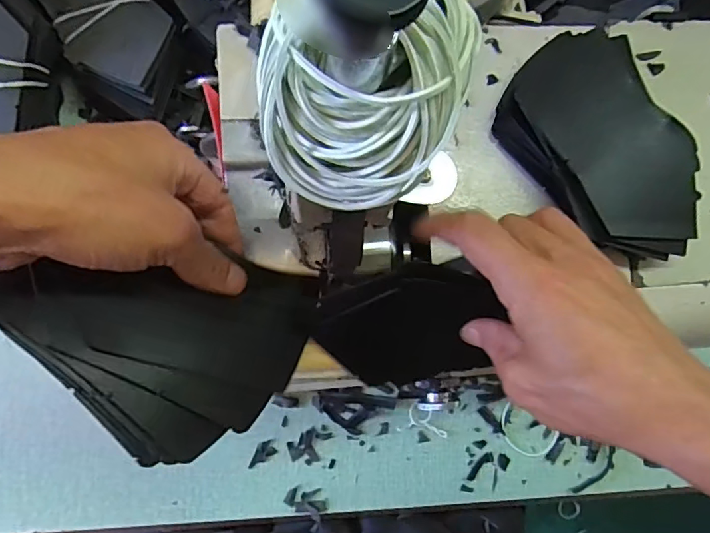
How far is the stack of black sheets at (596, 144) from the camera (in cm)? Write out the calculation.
Edges: (529, 57), (695, 236)
Real size ≈ 15.3 cm
Size in the image = √((695 − 529)² + (236 − 57)²) = 244 px
Focal length ≈ 520 px
Depth = focal length × real size ÷ size in the image = 520 × 15.3 ÷ 244 = 32.6 cm
